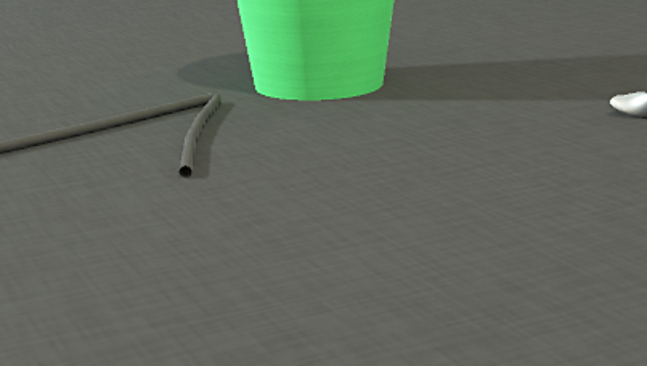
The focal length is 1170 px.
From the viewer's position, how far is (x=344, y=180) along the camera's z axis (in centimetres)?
38.5

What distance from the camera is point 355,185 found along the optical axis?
0.380 m

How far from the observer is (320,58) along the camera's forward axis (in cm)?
48.4

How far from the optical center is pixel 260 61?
19.58 inches

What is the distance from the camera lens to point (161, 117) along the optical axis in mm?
473

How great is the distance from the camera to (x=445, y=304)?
28.8 cm

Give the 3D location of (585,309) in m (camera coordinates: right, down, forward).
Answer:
(0.062, 0.030, 0.283)

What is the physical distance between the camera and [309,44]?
482 mm

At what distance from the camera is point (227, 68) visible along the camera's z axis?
22.11 inches

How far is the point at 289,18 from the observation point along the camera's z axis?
0.478 metres
